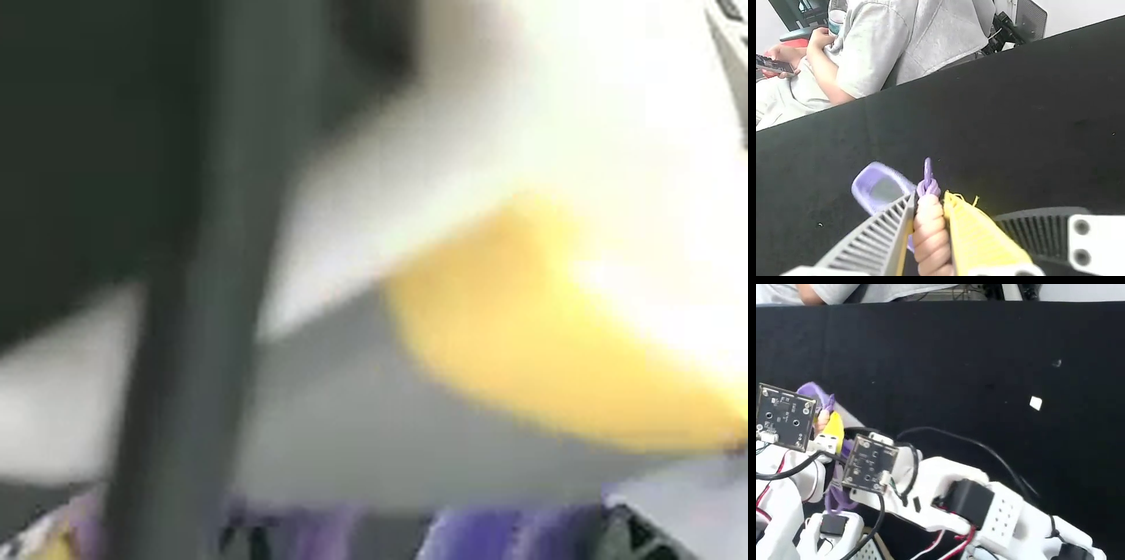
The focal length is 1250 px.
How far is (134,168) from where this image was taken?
0.065 m

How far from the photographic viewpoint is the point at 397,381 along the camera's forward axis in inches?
3.04

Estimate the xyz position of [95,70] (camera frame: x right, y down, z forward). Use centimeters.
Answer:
(-1.4, -1.0, 6.3)

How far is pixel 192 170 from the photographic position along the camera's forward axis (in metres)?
0.065

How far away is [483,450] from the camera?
8.7 cm

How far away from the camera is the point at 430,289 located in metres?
0.073

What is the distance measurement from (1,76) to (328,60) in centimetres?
1.6

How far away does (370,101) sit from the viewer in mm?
65

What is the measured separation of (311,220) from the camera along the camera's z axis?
6.7cm

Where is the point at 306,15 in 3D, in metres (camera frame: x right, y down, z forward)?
(-0.003, -0.013, 0.063)

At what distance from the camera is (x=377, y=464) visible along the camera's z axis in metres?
0.083

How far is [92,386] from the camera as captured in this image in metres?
0.072

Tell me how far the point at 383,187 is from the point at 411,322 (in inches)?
0.43

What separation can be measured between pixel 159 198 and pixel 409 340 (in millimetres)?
18

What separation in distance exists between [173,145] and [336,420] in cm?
2.2

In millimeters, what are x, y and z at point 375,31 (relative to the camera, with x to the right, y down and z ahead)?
(0, -13, 64)
